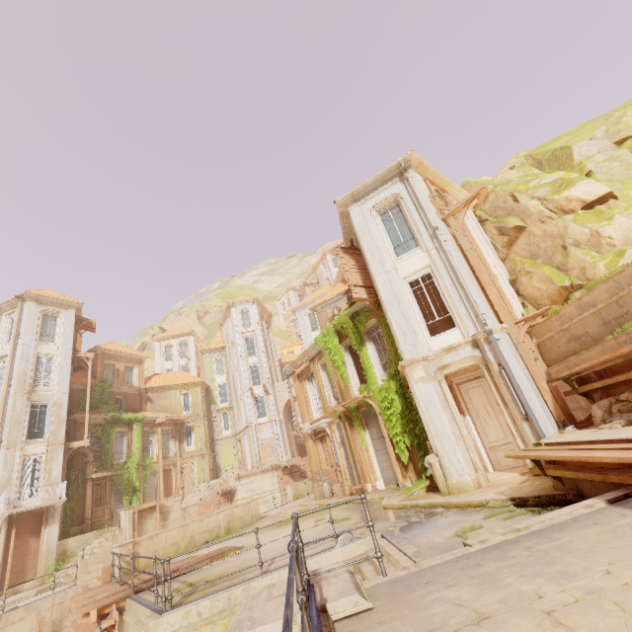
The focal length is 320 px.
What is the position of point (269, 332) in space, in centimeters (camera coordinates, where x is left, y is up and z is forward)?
(685, -238, 4616)

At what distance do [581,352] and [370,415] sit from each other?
9.84 m

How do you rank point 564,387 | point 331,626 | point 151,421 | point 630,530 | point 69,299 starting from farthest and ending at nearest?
point 151,421 → point 69,299 → point 564,387 → point 630,530 → point 331,626

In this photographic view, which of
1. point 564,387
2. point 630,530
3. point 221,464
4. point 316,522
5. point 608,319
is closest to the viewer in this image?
point 630,530

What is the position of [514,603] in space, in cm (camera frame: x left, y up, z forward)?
(-183, -265, 291)

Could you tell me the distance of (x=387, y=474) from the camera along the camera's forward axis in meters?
15.9

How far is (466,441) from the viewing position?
10648 mm

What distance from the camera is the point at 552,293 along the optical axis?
1299 centimetres

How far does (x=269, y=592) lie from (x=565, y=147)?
78.4 feet

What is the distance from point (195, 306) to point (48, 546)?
52.5 meters

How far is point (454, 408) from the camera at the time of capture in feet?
36.8

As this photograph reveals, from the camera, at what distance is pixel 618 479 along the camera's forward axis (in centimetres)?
506

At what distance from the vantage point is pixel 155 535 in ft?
44.4

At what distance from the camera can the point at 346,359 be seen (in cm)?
1881

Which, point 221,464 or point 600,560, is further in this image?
point 221,464

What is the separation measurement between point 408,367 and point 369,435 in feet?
22.6

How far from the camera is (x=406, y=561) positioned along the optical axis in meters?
6.43

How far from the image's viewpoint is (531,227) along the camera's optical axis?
14.5 m

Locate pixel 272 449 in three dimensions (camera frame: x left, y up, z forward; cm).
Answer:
(487, -1482, 3500)

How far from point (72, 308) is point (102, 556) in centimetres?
1977

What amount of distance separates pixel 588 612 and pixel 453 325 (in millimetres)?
17906

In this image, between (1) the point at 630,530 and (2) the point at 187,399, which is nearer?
(1) the point at 630,530

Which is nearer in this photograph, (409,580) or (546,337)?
(409,580)
